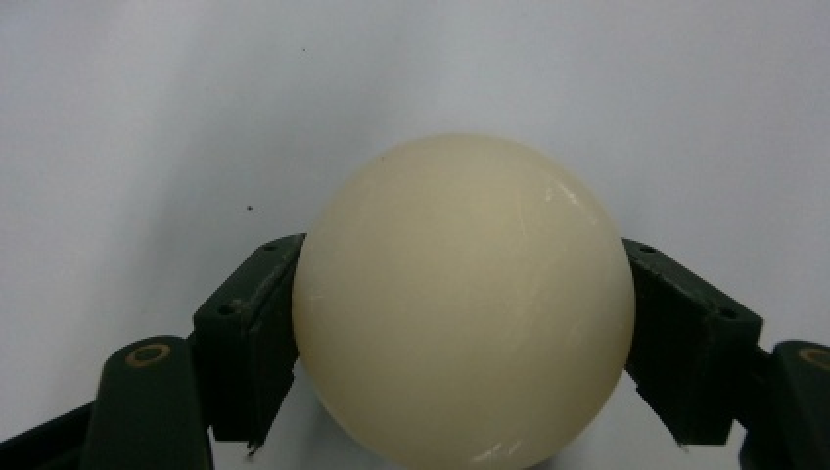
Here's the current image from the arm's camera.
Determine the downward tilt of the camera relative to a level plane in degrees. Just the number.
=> 85
